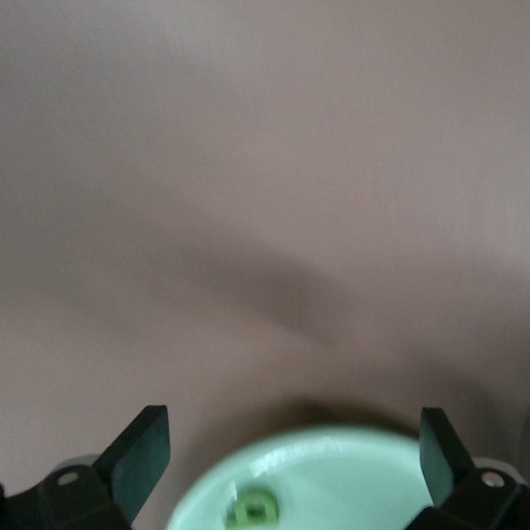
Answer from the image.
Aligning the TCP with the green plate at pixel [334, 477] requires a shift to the right.
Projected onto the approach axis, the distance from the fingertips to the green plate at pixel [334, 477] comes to 0.073 m.
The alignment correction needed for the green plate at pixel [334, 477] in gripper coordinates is 0.017 m to the right and 0.063 m down.
